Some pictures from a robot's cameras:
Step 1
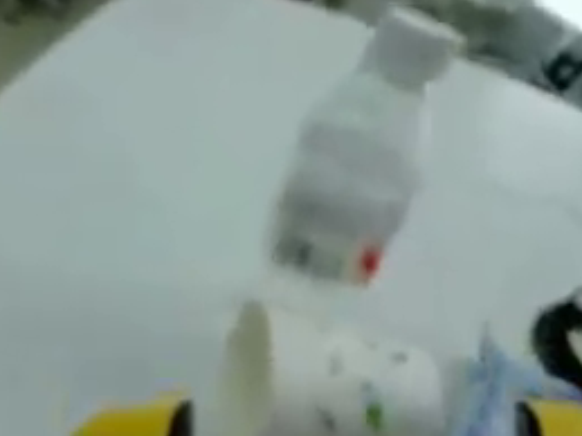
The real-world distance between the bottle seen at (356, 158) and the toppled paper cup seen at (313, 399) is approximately nine centimetres.
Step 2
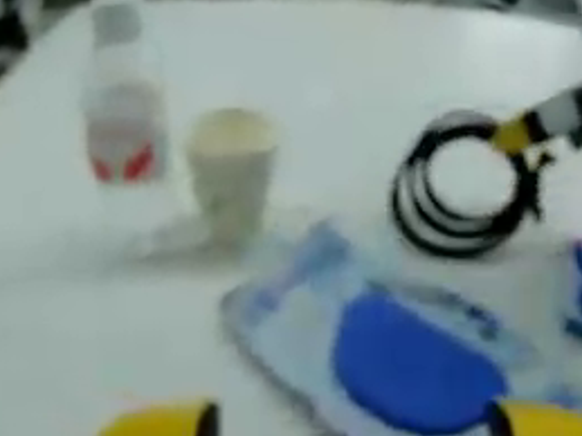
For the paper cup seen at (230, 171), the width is five centimetres.
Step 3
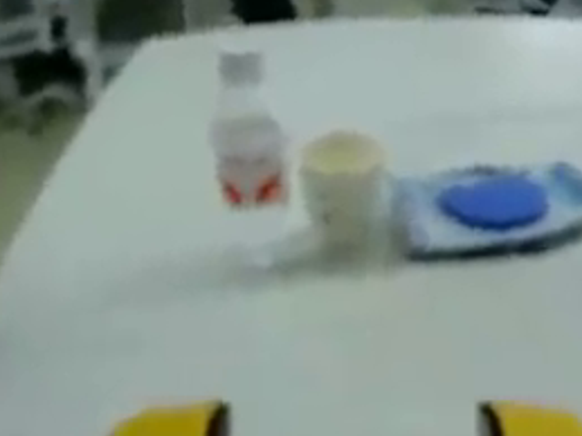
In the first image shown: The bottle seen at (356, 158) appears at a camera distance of eighteen centimetres.
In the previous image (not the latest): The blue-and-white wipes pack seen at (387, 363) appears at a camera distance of twenty-six centimetres.
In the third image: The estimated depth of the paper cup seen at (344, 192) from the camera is thirty-six centimetres.
